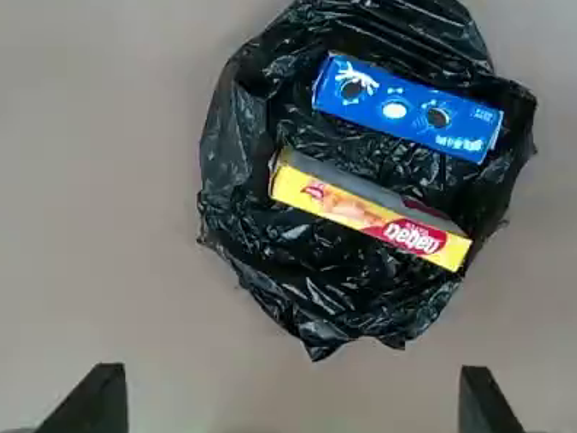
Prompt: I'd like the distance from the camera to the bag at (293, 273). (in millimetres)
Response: Approx. 598 mm.

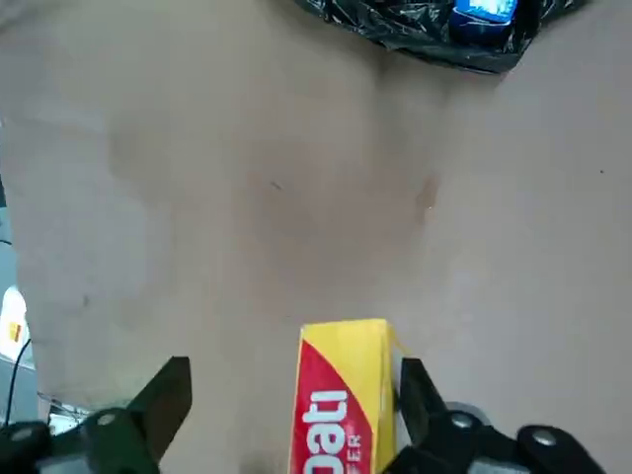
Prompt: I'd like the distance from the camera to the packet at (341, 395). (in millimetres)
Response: Approx. 133 mm.

